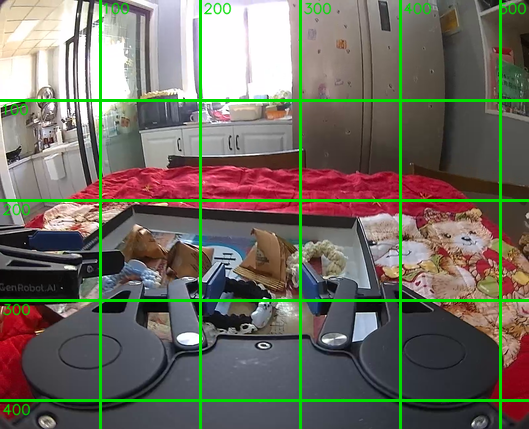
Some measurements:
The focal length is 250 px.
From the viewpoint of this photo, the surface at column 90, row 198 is 48.9 cm away.
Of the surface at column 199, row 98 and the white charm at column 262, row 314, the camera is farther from the surface at column 199, row 98.
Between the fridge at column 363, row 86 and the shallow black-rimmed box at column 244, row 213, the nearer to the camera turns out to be the shallow black-rimmed box.
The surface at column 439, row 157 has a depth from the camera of 116.9 cm.
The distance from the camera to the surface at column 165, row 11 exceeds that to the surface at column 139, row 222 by 142.5 cm.
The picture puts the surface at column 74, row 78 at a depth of 123.8 cm.
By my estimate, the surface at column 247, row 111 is 181.0 cm from the camera.
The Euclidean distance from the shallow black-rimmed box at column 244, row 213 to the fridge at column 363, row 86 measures 120.4 cm.
